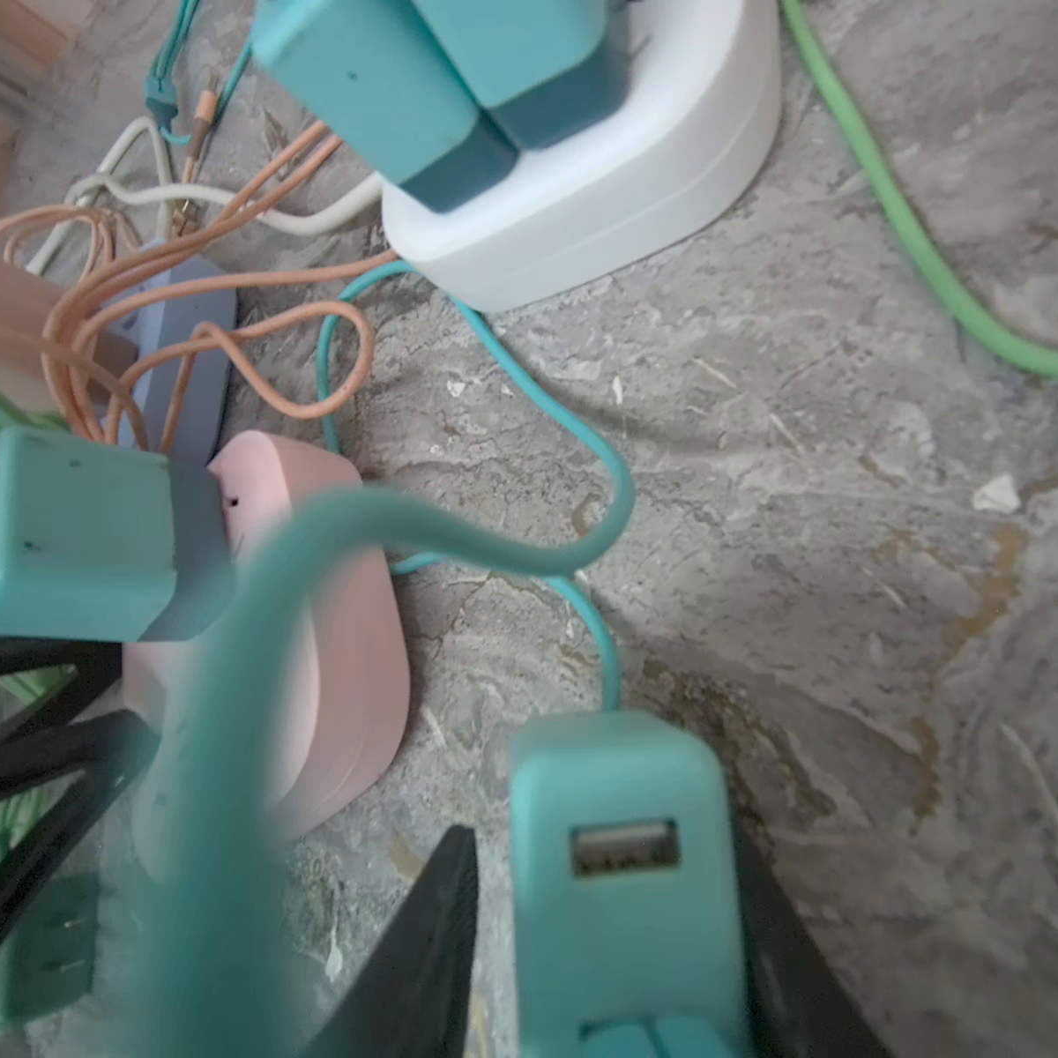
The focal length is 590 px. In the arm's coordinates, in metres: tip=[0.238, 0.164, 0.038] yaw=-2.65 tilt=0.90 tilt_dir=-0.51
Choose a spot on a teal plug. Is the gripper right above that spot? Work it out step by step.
Teal plug: at (630, 942)
Where the gripper would land: (648, 819)
Error right in the picture ≈ 0.025 m, ignoring height (the point only appears left of the landing spot because of the viewpoint)
Error up in the picture ≈ -0.001 m
Picture right, in the arm's axes = (cos(yaw), sin(yaw)) = (cos(-2.65), sin(-2.65)) = (-0.882, -0.472)
Picture up, in the arm's axes = (-sin(yaw), cos(yaw)) = (0.472, -0.882)
Move = error right × picture right + error up × picture up = 0.025 × (-0.882, -0.472) + (-0.001) × (0.472, -0.882) = (-0.023, -0.011) m
Target = tip + move = (0.238, 0.164) + (-0.023, -0.011) = (0.215, 0.153) m
Distance to move = √((-0.023)² + (-0.011)²) = 0.025 m
Lined up (within 0.02 m)? 0.025 ≥ 0.02, so no
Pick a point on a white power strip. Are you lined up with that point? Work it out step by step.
White power strip: at (607, 196)
Where the gripper would land: (648, 819)
Error right in the picture ≈ 0.009 m, ignoring height (the point only appears left of the landing spot because of the viewpoint)
Error up in the picture ≈ 0.114 m
Picture right, in the arm's axes = (cos(yaw), sin(yaw)) = (cos(-2.65), sin(-2.65)) = (-0.882, -0.472)
Picture up, in the arm's axes = (-sin(yaw), cos(yaw)) = (0.472, -0.882)
Move = error right × picture right + error up × picture up = 0.009 × (-0.882, -0.472) + 0.114 × (0.472, -0.882) = (0.046, -0.105) m
Target = tip + move = (0.238, 0.164) + (0.046, -0.105) = (0.284, 0.059) m
Distance to move = √(0.046² + (-0.105)²) = 0.115 m
Lined up (within 0.02 m)? 0.115 ≥ 0.02, so no
